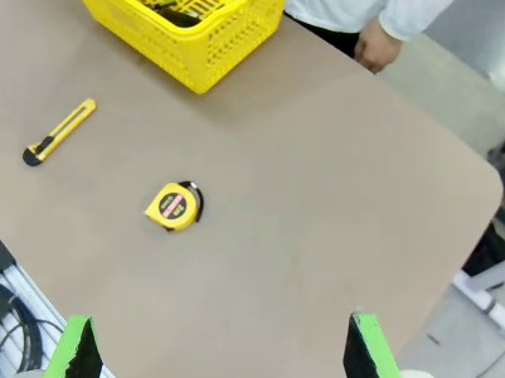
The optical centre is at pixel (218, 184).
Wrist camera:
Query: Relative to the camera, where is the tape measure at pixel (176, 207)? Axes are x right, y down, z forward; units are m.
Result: -0.055, 0.027, 0.611
